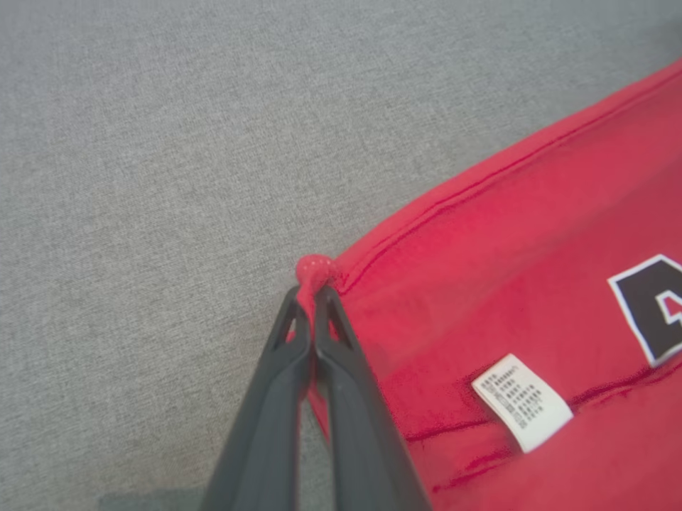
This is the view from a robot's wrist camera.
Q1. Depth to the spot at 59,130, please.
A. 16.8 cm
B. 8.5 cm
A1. A.

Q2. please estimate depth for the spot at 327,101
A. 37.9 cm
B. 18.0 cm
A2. B.

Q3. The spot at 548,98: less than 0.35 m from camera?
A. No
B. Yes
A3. B.

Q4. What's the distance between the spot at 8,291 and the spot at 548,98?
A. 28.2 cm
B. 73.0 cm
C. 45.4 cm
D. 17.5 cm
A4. A.

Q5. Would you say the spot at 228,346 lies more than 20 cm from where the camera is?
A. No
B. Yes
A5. A.

